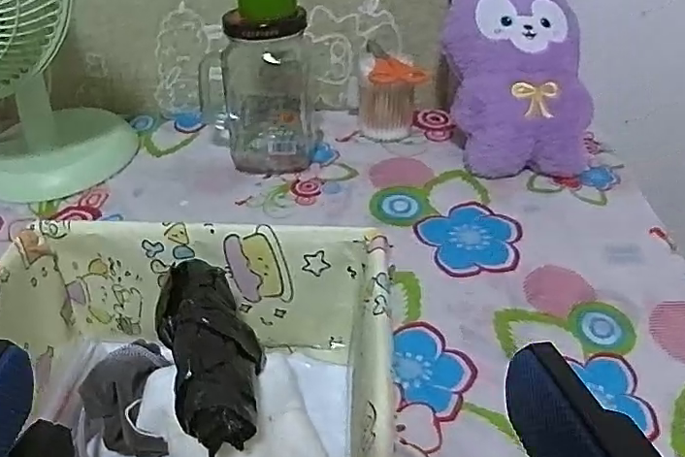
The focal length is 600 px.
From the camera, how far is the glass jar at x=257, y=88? Maybe 493 mm.
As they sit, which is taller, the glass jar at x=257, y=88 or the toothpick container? It's the glass jar.
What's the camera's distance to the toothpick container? Looks like 542 mm.
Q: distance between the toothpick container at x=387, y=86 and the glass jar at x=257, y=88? My estimate is 129 mm.
